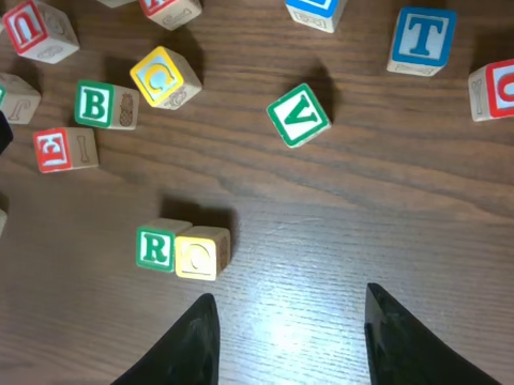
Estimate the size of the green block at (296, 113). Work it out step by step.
Real size ≈ 3.0 cm
Edge pixels: (286, 95), (311, 138)
Size in the image = √((311 - 286)² + (138 - 95)²) = 50 px
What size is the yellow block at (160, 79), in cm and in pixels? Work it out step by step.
Real size ≈ 3.0 cm
Edge pixels: (143, 58), (171, 93)
Size in the image = √((171 - 143)² + (93 - 58)²) = 45 px
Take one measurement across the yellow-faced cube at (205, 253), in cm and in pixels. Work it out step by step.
Real size ≈ 3.8 cm
Edge pixels: (177, 253), (230, 253)
Size in the image = 230 - 177 = 53 px
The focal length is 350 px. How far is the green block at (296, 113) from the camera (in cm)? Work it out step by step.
Distance from the camera = focal length × real size / size in the image = 350 × 3.0 / 50 = 21.0 cm
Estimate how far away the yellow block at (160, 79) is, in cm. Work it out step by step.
Distance from the camera = focal length × real size / size in the image = 350 × 3.0 / 45 = 23.3 cm
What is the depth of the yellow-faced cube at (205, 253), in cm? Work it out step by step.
Distance from the camera = focal length × real size / size in the image = 350 × 3.8 / 53 = 25.1 cm
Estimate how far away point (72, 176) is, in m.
0.29
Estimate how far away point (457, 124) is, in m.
0.22
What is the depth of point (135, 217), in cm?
28.1
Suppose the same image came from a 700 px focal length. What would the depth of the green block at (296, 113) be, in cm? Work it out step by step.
Distance from the camera = focal length × real size / size in the image = 700 × 3.0 / 50 = 42.0 cm
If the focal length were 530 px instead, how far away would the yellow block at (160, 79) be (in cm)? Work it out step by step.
Distance from the camera = focal length × real size / size in the image = 530 × 3.0 / 45 = 35.3 cm
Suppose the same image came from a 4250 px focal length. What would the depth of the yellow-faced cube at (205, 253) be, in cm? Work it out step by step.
Distance from the camera = focal length × real size / size in the image = 4250 × 3.8 / 53 = 304.7 cm
